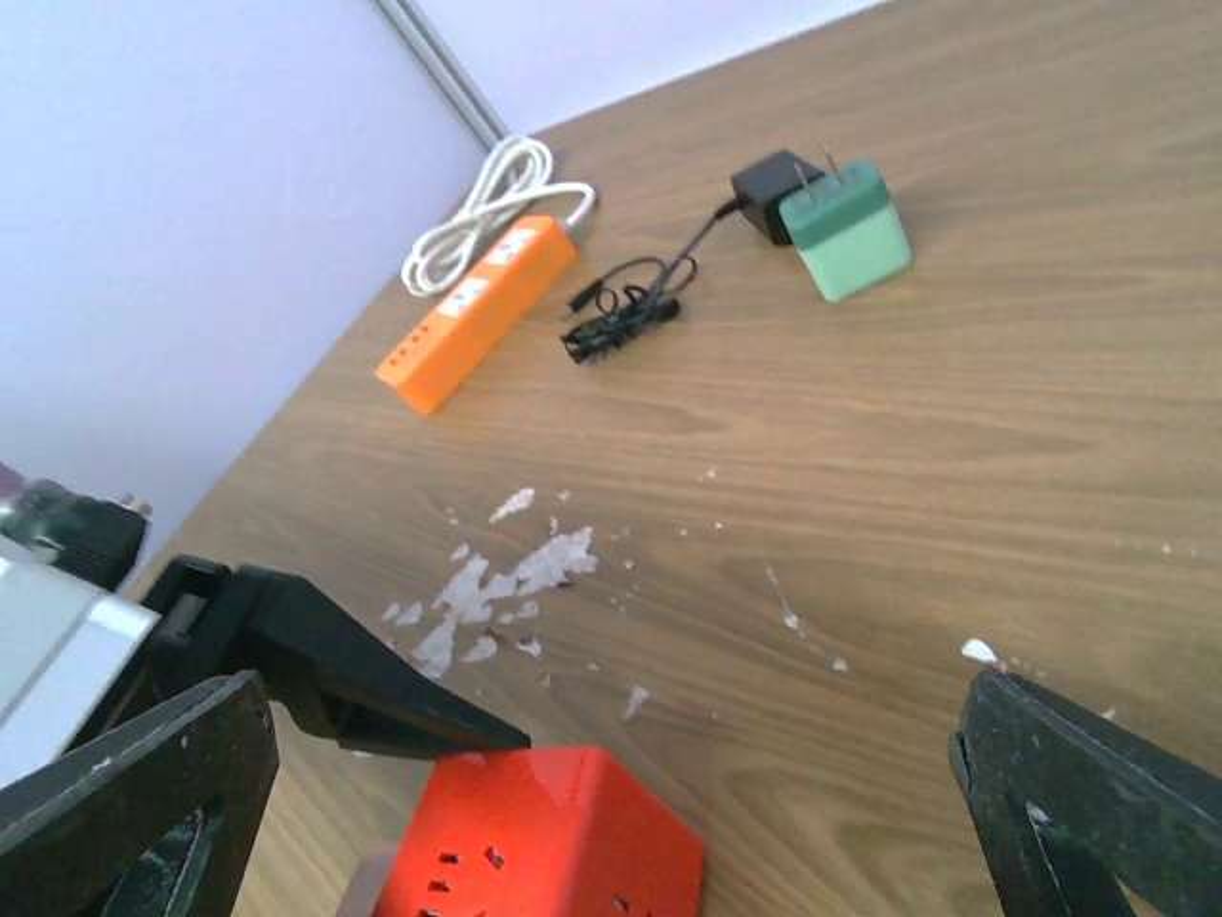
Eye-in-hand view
Input: When the orange power strip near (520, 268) is pulled away from the green plug, which side of the orange power strip goes last, left or right?
[A] left
[B] right
Output: [B]
Input: Sorting the orange power strip and the black adapter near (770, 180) by pixel x in ascending order, which comes first, the black adapter or the orange power strip?
[A] the orange power strip
[B] the black adapter
Output: [A]
Input: Splitting the photo down the middle, which half would be safe to throw away if the green plug is needed, right or left?
[A] left
[B] right
Output: [A]
Input: With equal real widths, which would appear wider in the image: the green plug or the orange power strip?
[A] the orange power strip
[B] the green plug
Output: [B]
